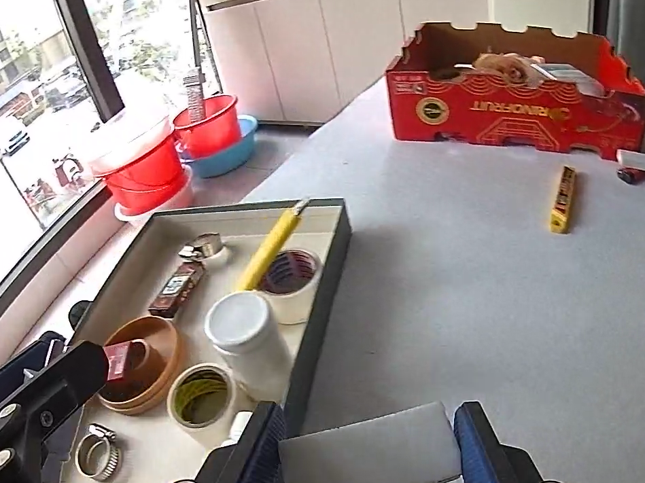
Question: Report the longest visible dimension of the white bottle. In meters, please.
Answer: Approx. 0.067 m.

